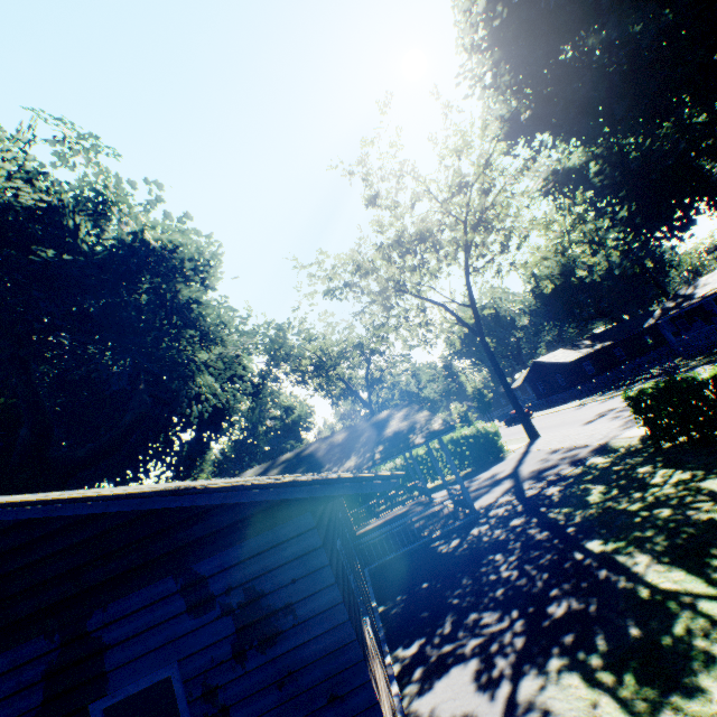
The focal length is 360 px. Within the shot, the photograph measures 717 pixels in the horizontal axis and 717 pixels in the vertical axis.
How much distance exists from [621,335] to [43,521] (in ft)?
193

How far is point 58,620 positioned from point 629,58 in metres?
30.2

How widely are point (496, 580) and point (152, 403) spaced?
22.2 meters

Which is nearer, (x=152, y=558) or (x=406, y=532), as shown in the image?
(x=152, y=558)

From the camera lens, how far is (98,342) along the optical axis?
51.4 feet

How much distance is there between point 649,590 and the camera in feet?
20.2

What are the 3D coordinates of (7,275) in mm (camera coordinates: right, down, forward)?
(-14205, -3376, 14500)

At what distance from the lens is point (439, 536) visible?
13992mm

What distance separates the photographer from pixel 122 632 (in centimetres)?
443

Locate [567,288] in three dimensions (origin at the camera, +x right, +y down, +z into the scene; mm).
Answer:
(37628, -12610, 64562)

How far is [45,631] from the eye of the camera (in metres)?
4.39

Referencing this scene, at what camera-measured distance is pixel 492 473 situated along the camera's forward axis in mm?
22047

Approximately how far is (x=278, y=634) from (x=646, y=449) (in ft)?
49.1

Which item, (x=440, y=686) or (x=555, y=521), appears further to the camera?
(x=555, y=521)

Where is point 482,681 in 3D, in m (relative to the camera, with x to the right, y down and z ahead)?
(2.01, 5.24, 5.81)

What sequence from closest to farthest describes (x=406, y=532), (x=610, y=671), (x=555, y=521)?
(x=610, y=671)
(x=555, y=521)
(x=406, y=532)

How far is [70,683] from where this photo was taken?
426 cm

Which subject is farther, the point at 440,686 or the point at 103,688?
the point at 440,686

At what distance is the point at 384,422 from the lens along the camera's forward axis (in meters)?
18.5

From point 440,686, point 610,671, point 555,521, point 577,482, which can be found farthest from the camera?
point 577,482

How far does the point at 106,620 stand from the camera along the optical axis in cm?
446

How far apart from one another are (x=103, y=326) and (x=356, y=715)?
1701 centimetres

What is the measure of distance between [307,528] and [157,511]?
204cm
